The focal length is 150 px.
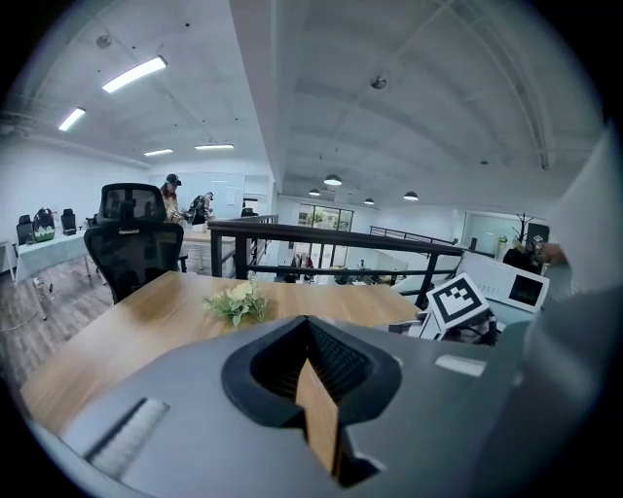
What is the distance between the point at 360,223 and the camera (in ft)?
23.459

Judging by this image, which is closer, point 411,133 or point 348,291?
point 348,291

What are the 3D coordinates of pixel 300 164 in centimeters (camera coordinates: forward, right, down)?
(581.7, -36.0, -353.9)

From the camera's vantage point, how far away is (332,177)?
153.83 inches

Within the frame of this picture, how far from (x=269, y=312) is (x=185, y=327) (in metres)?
0.268

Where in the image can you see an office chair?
[131,247]

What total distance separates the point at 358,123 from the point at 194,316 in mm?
4433

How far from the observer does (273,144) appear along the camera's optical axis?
2.069 metres

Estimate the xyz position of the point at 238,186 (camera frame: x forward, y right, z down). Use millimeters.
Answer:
(4662, -2444, -2141)

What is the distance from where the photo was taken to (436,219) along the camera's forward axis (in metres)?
4.604

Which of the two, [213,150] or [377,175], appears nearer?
[213,150]

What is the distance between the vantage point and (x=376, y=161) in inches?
180.99

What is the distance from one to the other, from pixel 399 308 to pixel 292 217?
6.680 m

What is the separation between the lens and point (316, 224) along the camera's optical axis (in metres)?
7.028

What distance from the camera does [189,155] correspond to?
3.880 m

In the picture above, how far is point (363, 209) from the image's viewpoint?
7.033 metres

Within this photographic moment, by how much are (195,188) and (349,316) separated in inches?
242.11
